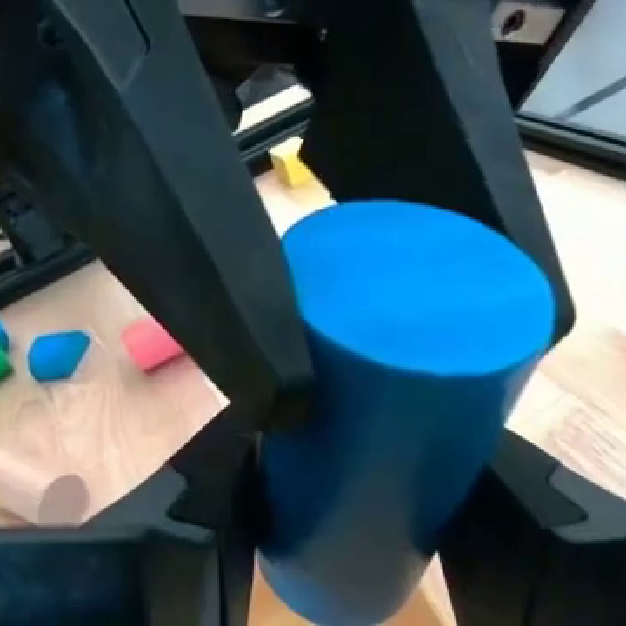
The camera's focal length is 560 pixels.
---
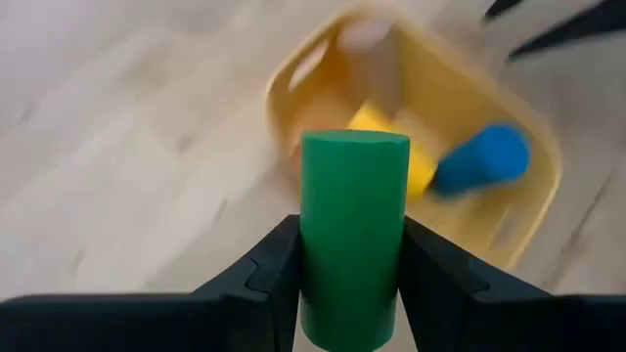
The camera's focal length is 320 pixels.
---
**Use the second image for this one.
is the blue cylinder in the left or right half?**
Right

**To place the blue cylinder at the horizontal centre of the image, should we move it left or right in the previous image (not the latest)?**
Left

